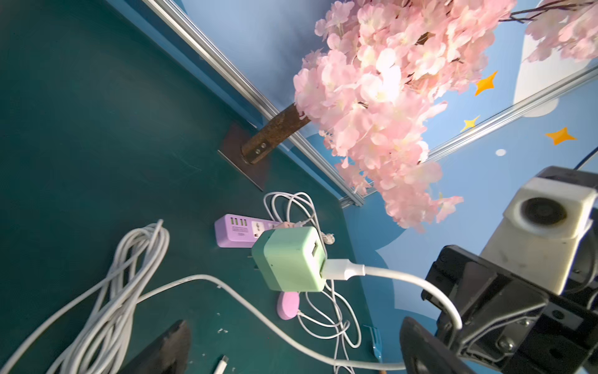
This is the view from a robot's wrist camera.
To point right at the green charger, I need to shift 5 mm left and 4 mm up.
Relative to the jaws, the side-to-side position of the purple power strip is 97 mm left.
